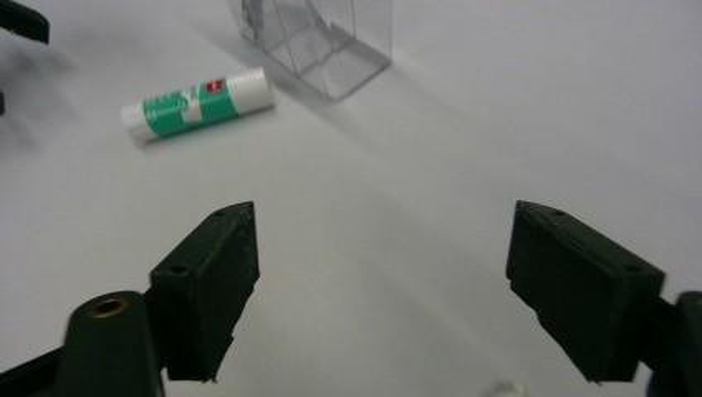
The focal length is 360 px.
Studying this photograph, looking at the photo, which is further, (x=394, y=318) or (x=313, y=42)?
(x=313, y=42)

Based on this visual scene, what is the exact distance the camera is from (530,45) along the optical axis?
0.26 meters

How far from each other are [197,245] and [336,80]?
0.644 ft

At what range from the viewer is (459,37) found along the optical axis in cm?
26.8

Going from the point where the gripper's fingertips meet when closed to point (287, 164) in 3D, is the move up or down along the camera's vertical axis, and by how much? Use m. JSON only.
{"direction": "up", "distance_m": 0.027}

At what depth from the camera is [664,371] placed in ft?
0.20

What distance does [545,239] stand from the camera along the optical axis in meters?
0.08

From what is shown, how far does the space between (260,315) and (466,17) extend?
0.855ft

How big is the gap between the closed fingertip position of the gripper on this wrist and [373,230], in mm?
84

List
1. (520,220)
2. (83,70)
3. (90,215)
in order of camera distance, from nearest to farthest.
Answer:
(520,220), (90,215), (83,70)

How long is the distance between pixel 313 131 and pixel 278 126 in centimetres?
2.5

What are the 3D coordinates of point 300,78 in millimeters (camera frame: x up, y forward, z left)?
(86, 258, 36)

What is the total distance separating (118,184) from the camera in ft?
0.76

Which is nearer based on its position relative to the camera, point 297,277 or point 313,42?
point 297,277

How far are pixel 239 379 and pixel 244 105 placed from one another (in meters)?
0.16

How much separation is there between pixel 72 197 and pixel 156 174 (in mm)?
56

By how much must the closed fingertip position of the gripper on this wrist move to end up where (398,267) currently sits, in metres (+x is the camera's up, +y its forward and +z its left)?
(-0.029, 0.072, -0.016)

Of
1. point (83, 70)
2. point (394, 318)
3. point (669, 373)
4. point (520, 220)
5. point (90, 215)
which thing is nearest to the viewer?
point (669, 373)

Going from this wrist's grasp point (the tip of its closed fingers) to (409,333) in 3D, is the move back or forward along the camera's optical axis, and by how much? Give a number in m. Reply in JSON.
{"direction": "forward", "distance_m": 0.055}

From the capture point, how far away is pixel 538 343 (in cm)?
16.0

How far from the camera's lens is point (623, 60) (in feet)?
0.79

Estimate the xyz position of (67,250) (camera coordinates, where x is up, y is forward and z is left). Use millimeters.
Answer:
(-31, 210, 166)

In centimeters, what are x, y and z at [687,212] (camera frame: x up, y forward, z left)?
(-0.7, 18.3, -17.2)

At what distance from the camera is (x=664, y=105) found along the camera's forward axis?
218 millimetres

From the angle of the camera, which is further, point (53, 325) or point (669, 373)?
point (53, 325)

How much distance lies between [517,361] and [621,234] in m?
0.09

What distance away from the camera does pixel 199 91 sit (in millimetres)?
230
